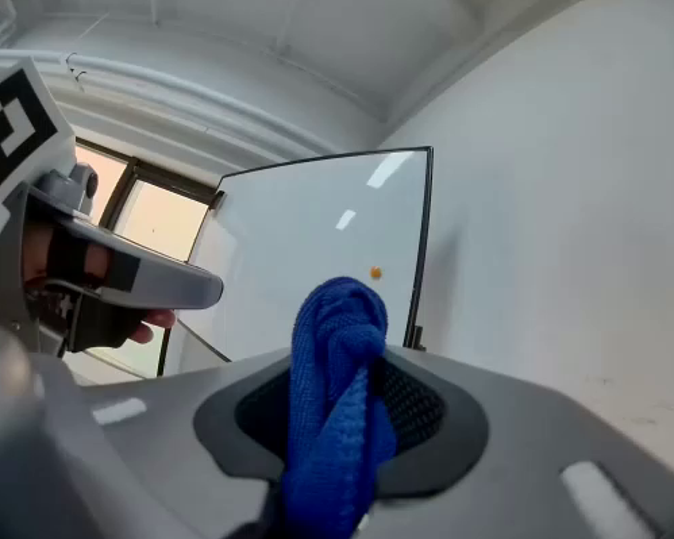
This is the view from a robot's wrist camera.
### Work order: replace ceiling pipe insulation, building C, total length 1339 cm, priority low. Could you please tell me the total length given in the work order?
1339 cm

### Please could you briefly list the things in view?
Blue cloth, grey gripper, whiteboard, orange spot, window, pipes, part of a hand, black-and-white marker.

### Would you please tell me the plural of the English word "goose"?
Geese

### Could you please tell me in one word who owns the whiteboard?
Unknown

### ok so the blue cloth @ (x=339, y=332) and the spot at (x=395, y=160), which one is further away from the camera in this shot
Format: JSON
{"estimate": "spot at (x=395, y=160)"}

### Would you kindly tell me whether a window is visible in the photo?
Yes, on the left.

